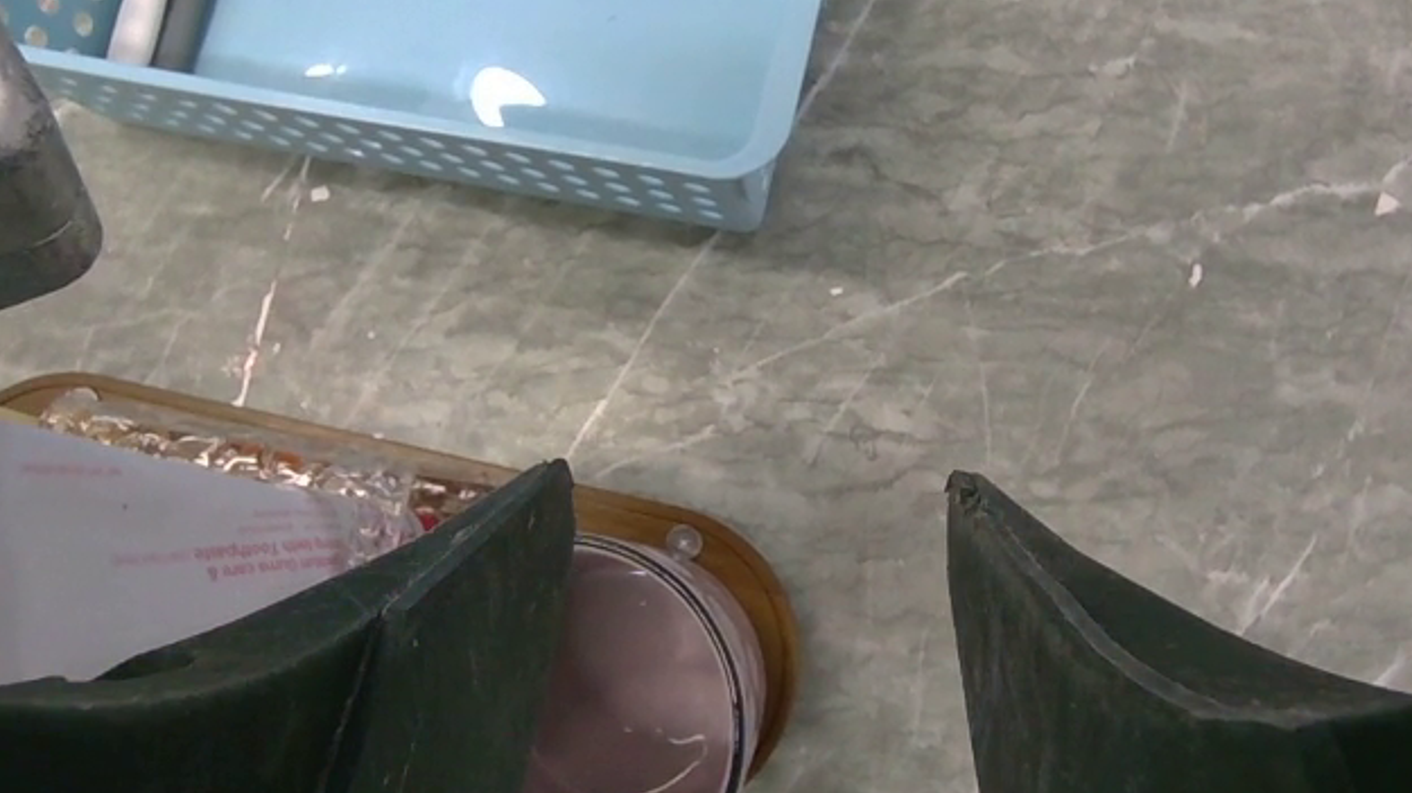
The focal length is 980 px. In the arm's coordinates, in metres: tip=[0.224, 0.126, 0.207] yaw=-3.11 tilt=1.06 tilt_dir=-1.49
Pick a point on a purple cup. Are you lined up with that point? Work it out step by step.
Purple cup: at (606, 733)
Going straight down, the gripper lands at: (826, 525)
Gap right in the picture ≈ -0.066 m
Gap up in the picture ≈ -0.064 m
Picture right, in the arm's axes = (cos(yaw), sin(yaw)) = (cos(-3.11), sin(-3.11)) = (-1.000, -0.032)
Picture up, in the arm's axes = (-sin(yaw), cos(yaw)) = (0.032, -1.000)
Move = gap right · picture right + gap up · picture up = -0.066 · (-1.000, -0.032) + (-0.064) · (0.032, -1.000) = (0.064, 0.066) m
New position = tip + move = (0.224, 0.126) + (0.064, 0.066) = (0.288, 0.192) m
Length of the move = √(0.064² + 0.066²) = 0.092 m
Lined up (within 0.02 m)? 0.092 ≥ 0.02, so no
